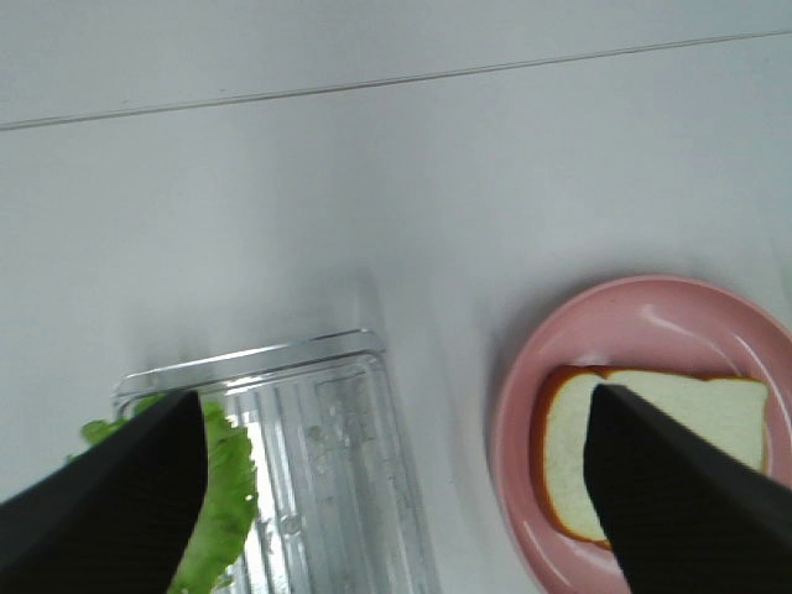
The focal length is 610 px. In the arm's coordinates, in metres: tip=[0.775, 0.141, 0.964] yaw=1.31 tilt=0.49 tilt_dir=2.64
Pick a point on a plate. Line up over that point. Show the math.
Plate: at (683, 324)
Spot straight below the gripper: (332, 370)
Gap right in the image ≈ 0.213 m
Gap up in the image ≈ 0.029 m
Image right, in the arm's axes = (cos(yaw), sin(yaw)) = (cos(1.31), sin(1.31)) = (0.258, 0.966)
Image up, in the arm's axes = (-sin(yaw), cos(yaw)) = (-0.966, 0.258)
Move = gap right × image right + gap up × image up = 0.213 × (0.258, 0.966) + 0.029 × (-0.966, 0.258) = (0.027, 0.213) m
Goal = tip + move = (0.775, 0.141) + (0.027, 0.213) = (0.802, 0.354) m
Length of the move = √(0.027² + 0.213²) = 0.215 m
Lined up before moving (within 0.02 m)? 0.215 ≥ 0.02, so no
